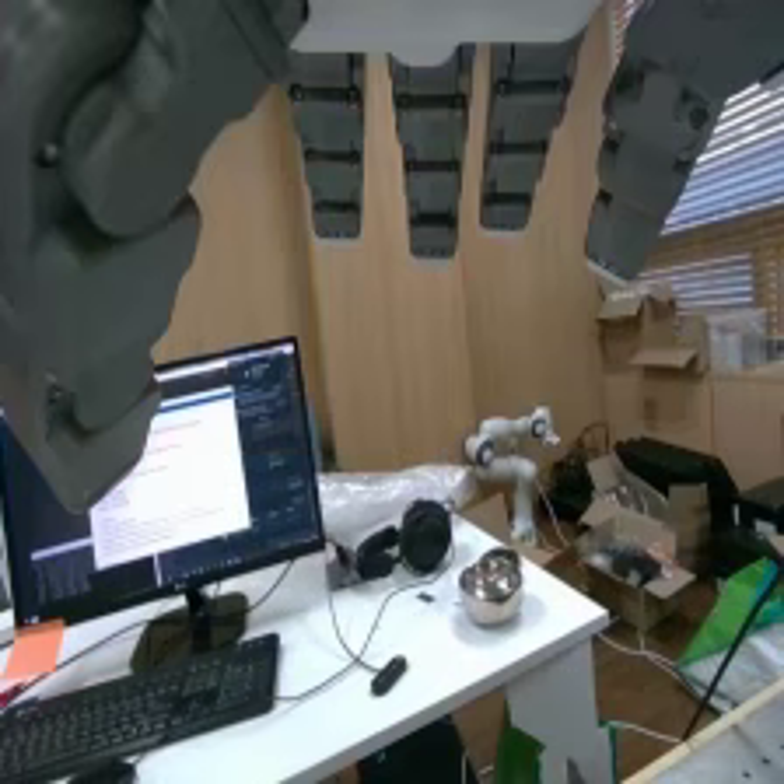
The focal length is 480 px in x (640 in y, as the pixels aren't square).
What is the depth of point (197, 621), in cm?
92.6
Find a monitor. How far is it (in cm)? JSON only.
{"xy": [225, 484], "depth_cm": 91.9}
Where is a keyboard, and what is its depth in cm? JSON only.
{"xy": [134, 715], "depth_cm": 72.2}
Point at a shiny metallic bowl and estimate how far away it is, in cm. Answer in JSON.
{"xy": [491, 589], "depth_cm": 80.1}
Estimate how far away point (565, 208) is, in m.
3.190
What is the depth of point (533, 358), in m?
3.140
